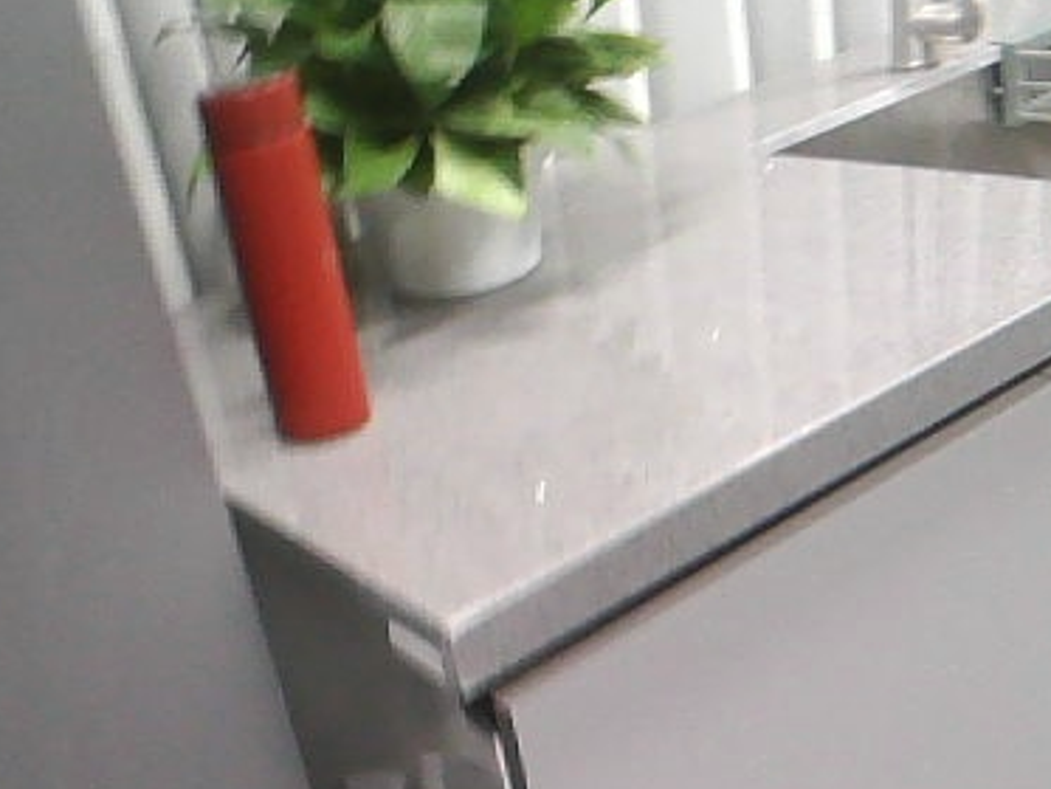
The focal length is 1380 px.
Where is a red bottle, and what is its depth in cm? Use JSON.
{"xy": [285, 255], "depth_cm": 92.4}
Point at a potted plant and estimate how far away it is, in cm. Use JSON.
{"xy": [421, 29], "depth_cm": 97.6}
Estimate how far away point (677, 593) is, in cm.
84.1
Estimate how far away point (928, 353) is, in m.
0.889
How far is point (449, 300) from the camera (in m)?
1.139
